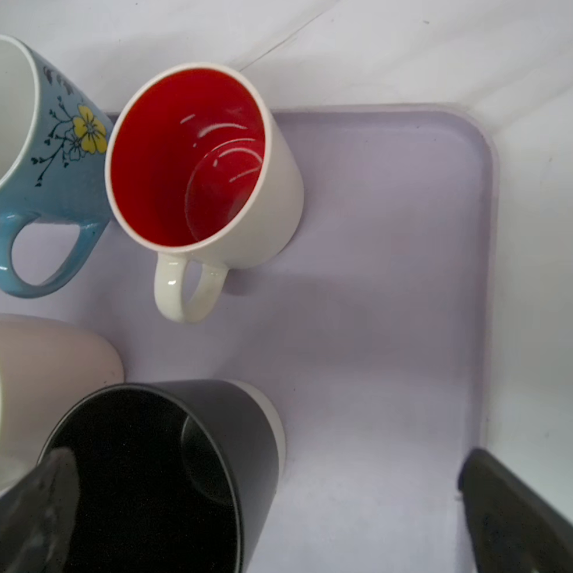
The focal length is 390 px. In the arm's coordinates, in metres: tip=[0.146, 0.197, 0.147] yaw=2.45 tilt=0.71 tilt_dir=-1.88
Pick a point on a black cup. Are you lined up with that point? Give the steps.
Black cup: pixel (143, 481)
Going straight down, the gripper lands at: (335, 388)
Error right in the picture ≈ -0.091 m
Error up in the picture ≈ -0.039 m
Picture right, in the arm's axes = (cos(yaw), sin(yaw)) = (cos(2.45), sin(2.45)) = (-0.770, 0.638)
Picture up, in the arm's axes = (-sin(yaw), cos(yaw)) = (-0.638, -0.770)
Move = error right × picture right + error up × picture up = -0.091 × (-0.770, 0.638) + (-0.039) × (-0.638, -0.770) = (0.095, -0.028) m
Goal = tip + move = (0.146, 0.197) + (0.095, -0.028) = (0.241, 0.169) m
Length of the move = √(0.095² + (-0.028)²) = 0.099 m
Lined up (within 0.02 m)? 0.099 ≥ 0.02, so no
